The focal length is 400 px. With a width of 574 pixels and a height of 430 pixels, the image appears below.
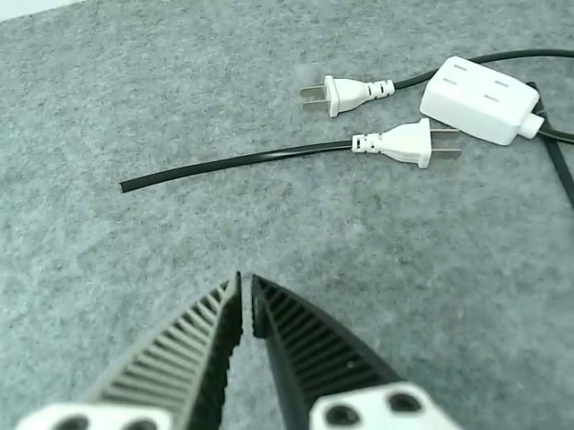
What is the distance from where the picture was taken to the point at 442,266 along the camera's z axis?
0.582ft

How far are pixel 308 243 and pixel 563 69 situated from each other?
0.174m

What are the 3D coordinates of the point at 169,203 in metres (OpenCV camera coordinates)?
(-0.063, -0.006, 0.220)

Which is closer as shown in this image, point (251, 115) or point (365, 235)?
point (365, 235)

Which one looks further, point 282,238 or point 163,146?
point 163,146

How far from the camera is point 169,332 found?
98mm

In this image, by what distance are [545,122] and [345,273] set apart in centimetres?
13.0

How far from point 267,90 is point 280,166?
2.45 inches

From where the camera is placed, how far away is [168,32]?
303mm

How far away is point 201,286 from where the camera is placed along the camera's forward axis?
0.191 m

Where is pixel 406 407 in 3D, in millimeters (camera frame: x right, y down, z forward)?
(23, 37, 78)

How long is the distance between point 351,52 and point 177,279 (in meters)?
0.177

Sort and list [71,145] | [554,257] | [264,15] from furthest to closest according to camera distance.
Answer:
[264,15] → [71,145] → [554,257]

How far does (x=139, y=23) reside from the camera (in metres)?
0.315

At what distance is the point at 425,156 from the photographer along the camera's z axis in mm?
197

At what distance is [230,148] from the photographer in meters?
0.233

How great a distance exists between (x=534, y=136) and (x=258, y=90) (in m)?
0.154

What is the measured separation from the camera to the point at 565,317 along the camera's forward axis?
15.9 cm

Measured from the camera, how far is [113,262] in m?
0.205

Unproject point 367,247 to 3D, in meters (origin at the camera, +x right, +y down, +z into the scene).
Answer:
(0.038, 0.015, 0.188)

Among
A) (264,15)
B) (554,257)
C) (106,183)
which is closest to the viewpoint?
(554,257)

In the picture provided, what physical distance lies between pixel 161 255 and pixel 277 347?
0.402ft

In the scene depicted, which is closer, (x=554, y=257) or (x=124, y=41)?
(x=554, y=257)
